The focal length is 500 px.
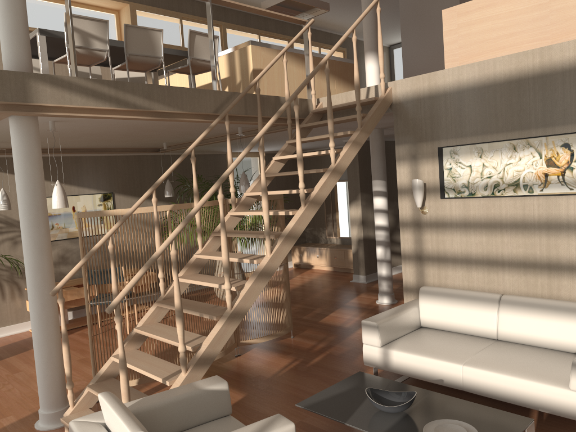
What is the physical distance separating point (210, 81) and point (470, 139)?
13.2 ft

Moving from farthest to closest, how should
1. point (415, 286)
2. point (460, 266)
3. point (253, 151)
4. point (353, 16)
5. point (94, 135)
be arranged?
point (353, 16)
point (253, 151)
point (94, 135)
point (415, 286)
point (460, 266)

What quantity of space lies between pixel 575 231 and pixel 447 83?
5.56 feet

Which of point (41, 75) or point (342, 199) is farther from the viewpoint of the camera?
point (342, 199)

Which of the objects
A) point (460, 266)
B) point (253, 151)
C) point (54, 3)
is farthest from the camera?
point (253, 151)

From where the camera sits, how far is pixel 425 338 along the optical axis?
162 inches

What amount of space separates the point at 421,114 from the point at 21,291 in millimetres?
5664

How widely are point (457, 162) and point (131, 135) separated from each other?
382 cm

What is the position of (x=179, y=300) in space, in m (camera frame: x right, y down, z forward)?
(-0.72, 0.56, 3.30)

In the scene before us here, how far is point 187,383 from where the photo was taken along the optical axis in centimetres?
333

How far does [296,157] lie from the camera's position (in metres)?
4.98

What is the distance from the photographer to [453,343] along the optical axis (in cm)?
394

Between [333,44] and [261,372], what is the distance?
28.5ft

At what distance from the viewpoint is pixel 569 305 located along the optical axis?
365cm

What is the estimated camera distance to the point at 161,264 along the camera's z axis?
4248 millimetres

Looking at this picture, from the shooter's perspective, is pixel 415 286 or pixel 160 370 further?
pixel 415 286

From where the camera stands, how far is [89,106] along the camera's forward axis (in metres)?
3.95

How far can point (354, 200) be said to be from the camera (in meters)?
8.34

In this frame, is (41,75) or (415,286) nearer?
(41,75)

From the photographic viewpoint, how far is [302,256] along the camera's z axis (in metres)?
10.0

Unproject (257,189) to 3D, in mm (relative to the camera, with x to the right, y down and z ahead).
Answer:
(-302, -268, 5000)

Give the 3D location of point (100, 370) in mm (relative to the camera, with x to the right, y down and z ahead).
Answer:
(-1476, 1215, 3926)

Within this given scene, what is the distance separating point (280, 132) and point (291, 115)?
790 mm
